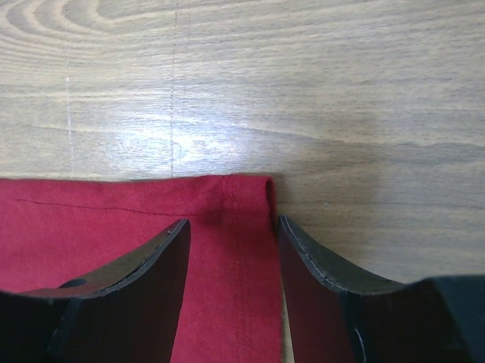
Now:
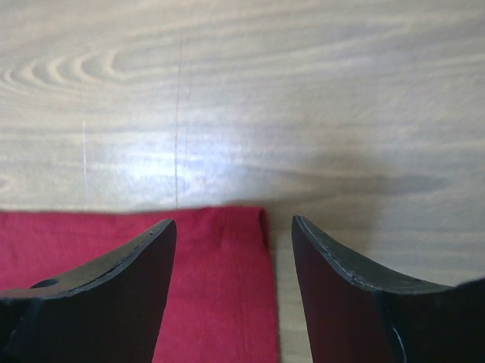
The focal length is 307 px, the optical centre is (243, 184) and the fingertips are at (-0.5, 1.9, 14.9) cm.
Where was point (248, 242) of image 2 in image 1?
[252, 217]
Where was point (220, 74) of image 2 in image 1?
[223, 21]
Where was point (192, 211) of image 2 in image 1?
[189, 180]
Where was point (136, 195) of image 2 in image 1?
[127, 162]
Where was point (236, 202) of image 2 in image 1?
[240, 170]
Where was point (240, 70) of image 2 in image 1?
[247, 16]
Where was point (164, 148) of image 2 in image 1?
[158, 108]
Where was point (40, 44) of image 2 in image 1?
out of view
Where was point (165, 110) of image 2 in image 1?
[159, 63]
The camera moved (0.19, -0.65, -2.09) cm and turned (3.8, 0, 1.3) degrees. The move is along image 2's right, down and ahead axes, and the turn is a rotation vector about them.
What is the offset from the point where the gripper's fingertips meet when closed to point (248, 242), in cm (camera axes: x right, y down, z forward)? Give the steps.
Same point in image 1: (252, 217)
Lens distortion: small
Without the rotation = (252, 217) rotated by (-3.8, 0, -1.3) degrees = (253, 238)
Parallax in x = 253 − 248 = 5 px, too small to triangulate
Depth ≈ 17.4 cm
Right of the camera = (x − centre x) × depth ÷ focal length = (248 − 243) × 17.4 ÷ 307 = 0.3 cm
Down from the camera = (y − centre y) × depth ÷ focal length = (242 − 184) × 17.4 ÷ 307 = 3.3 cm
From the fingertips = (right, down, depth) − fingertips = (0.3, 3.3, 17.4) − (-0.5, 1.9, 14.9) = (0.8, 1.4, 2.5) cm
Would closing now pinch that exact spot? no
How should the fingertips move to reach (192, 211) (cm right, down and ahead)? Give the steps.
Same point in image 1: (189, 180)
Lens distortion: small
Without the rotation = (189, 180) rotated by (-3.8, 0, -1.3) degrees = (189, 202)
Parallax in y = 202 − 211 = -9 px, too small to triangulate
Depth ≈ 18.2 cm
Right of the camera = (x − centre x) × depth ÷ focal length = (192 − 243) × 18.2 ÷ 307 = -3.0 cm
Down from the camera = (y − centre y) × depth ÷ focal length = (211 − 184) × 18.2 ÷ 307 = 1.6 cm
From the fingertips = (right, down, depth) − fingertips = (-3.0, 1.6, 18.2) − (-0.5, 1.9, 14.9) = (-2.5, -0.3, 3.3) cm
Would closing now pinch that exact spot? no
